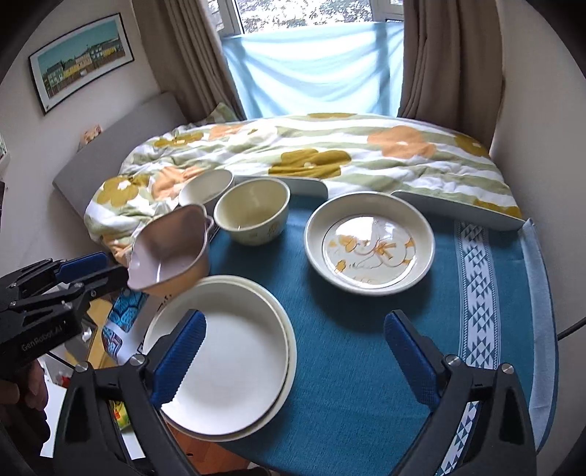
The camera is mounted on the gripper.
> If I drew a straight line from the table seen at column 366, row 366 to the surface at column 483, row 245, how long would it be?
25.7 centimetres
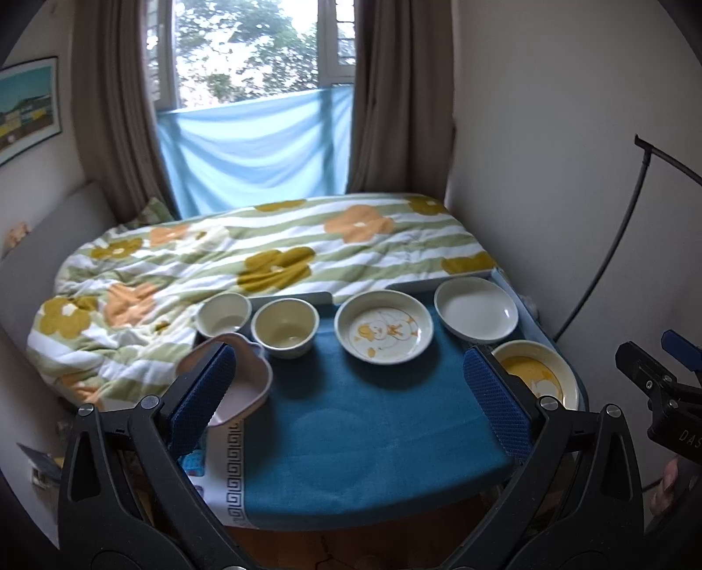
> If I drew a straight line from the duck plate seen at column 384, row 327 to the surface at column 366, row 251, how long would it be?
52.9 centimetres
